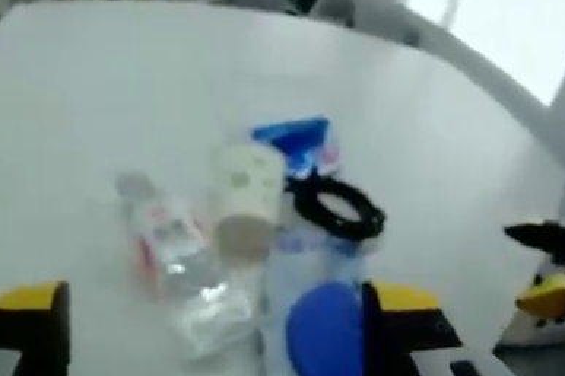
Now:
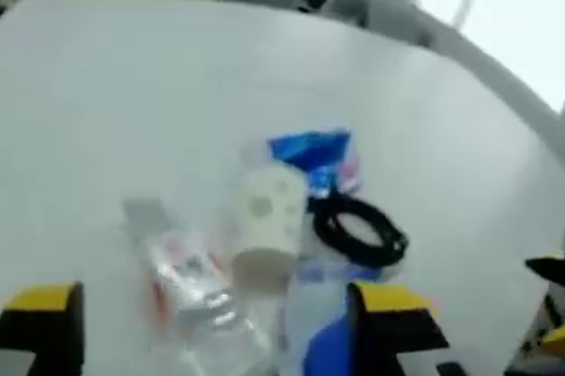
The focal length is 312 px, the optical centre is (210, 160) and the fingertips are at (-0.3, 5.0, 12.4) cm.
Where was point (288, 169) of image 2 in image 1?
[266, 148]
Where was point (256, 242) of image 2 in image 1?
[235, 209]
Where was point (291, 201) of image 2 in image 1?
[268, 175]
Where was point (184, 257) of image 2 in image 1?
[168, 219]
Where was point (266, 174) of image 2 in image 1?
[243, 149]
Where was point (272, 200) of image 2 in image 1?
[249, 173]
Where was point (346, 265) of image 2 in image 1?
[325, 238]
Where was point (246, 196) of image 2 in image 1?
[225, 170]
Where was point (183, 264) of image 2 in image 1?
[168, 227]
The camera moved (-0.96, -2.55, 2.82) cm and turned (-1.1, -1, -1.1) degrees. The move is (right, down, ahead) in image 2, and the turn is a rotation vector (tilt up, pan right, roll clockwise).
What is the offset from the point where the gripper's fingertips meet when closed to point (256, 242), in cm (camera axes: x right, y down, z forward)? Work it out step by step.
Same point in image 1: (235, 209)
Lens distortion: small
With the camera's turn undone = (235, 209) rotated by (1.1, 1, 1.1) degrees = (240, 203)
Disparity in y = 203 − 242 = -39 px
Pixels from centre = 203 − 160 = 43 px
Depth = (focal length × move down − pixels from centre × move ahead) / disparity = (312 × (-2.55) − 43 × 2.82) / (-39) = (-795.6 − 121.26) / (-39) = -916.86 / (-39) = 23.5 cm
Right of the camera ≈ 3.6 cm
Down from the camera ≈ 6.4 cm
From the fingertips = (right, down, depth) − fingertips = (3.6, 6.4, 23.5) − (-0.3, 5.0, 12.4) = (3.9, 1.4, 11.1) cm
Between the fingers? no
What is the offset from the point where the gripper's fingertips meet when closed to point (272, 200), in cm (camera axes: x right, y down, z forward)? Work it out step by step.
Same point in image 1: (249, 173)
Lens distortion: small
With the camera's turn undone = (249, 173) rotated by (1.1, 1, 1.1) degrees = (254, 168)
Disparity in y = 168 − 200 = -32 px
Pixels from centre = 168 − 160 = 8 px
Depth = (focal length × move down − pixels from centre × move ahead) / disparity = (312 × (-2.55) − 8 × 2.82) / (-32) = (-795.6 − 22.56) / (-32) = -818.16 / (-32) = 25.6 cm
Right of the camera ≈ 5.2 cm
Down from the camera ≈ 3.4 cm
From the fingertips = (right, down, depth) − fingertips = (5.2, 3.4, 25.6) − (-0.3, 5.0, 12.4) = (5.5, -1.6, 13.2) cm
Between the fingers? no
